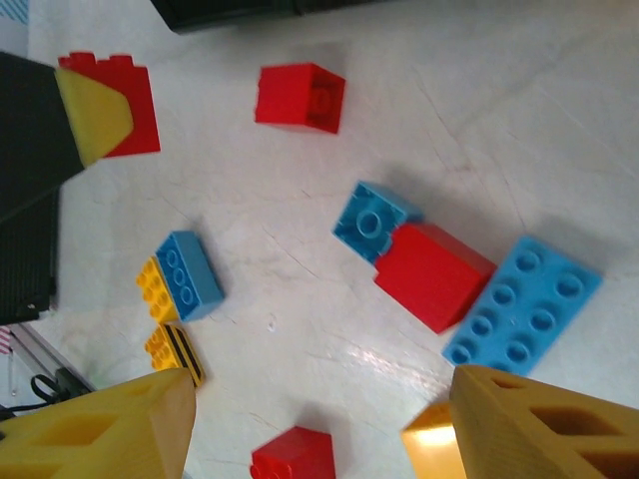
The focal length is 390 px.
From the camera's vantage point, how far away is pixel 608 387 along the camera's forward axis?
153 mm

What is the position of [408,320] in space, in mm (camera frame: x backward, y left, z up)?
(-205, -49, -42)

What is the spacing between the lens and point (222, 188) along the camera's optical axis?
0.966 feet

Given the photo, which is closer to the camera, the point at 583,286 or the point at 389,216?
the point at 583,286

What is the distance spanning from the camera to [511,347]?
155 mm

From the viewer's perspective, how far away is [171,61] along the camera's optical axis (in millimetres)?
329

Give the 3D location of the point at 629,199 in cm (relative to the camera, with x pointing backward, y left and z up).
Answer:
(-14.7, -11.9, 1.6)

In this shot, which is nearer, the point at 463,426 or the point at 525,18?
the point at 463,426

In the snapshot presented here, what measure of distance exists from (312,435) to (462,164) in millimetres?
182

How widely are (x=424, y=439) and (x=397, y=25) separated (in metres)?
0.20

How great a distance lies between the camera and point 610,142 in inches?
5.91

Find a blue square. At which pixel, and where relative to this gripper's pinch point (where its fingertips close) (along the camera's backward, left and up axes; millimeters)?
(371,221), offset (-103, -27, 45)

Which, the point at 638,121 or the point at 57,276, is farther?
the point at 57,276

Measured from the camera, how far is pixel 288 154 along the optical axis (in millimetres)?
252

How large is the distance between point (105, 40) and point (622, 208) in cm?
46.3

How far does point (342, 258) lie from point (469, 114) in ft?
0.33

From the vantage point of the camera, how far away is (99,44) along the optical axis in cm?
41.0

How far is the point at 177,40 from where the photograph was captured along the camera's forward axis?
323mm
